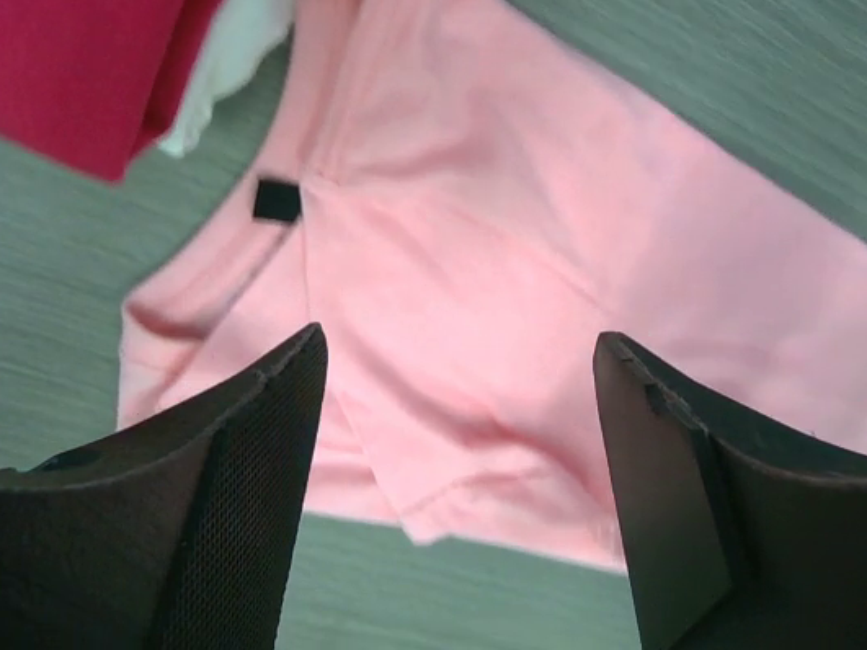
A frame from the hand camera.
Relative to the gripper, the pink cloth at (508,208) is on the right.
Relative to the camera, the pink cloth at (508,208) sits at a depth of two hundred fifty-six millimetres.
